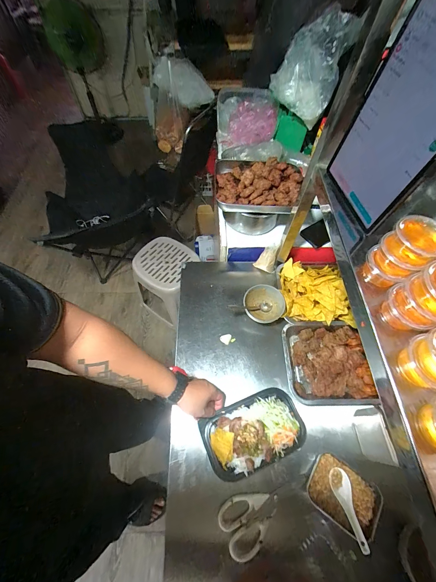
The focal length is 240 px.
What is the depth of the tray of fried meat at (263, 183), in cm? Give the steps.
Edges: (215, 184), (301, 184)
Physical size parallel to the image plane ≈ 25.2 cm
Size in pixels = 301 - 215 = 86 px
Depth = focal length · physical size / size in pixels = 240 · 25.2 / 86 = 70.3 cm
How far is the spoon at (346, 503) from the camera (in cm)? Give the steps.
Edges: (334, 467), (364, 555)
Physical size parallel to the image plane ≈ 18.6 cm
Size in pixels = √((364 - 334)² + (555 - 467)²) = 93 px
Depth = focal length · physical size / size in pixels = 240 · 18.6 / 93 = 48.0 cm
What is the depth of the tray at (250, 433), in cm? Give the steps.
Edges: (207, 457), (298, 412)
Physical size parallel to the image plane ≈ 22.6 cm
Size in pixels = √((298 - 207)² + (457 - 412)²) = 102 px
Depth = focal length · physical size / size in pixels = 240 · 22.6 / 102 = 53.2 cm
